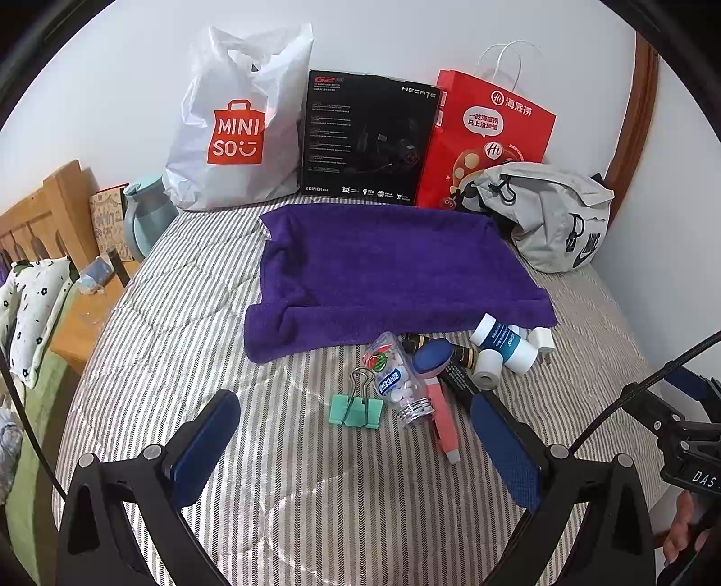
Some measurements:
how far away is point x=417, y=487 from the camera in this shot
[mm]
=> Approx. 185 millimeters
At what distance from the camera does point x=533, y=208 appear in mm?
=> Approx. 360 millimeters
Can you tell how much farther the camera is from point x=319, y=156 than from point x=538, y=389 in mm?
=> Approx. 160 millimeters
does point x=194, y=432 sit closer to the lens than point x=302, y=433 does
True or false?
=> True
